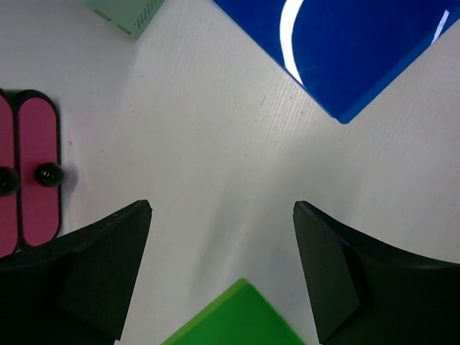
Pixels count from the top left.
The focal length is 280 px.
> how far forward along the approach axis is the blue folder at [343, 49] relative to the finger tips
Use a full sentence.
The remaining forward travel before the fingers are even with the blue folder at [343, 49] is 19.7 centimetres.
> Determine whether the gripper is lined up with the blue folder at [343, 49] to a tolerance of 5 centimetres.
Nope.
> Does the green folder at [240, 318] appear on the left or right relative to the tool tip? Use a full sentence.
To reach the green folder at [240, 318], the hand has to go right.
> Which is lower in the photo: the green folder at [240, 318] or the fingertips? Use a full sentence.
In the photo, the green folder at [240, 318] appears lower than the fingertips.
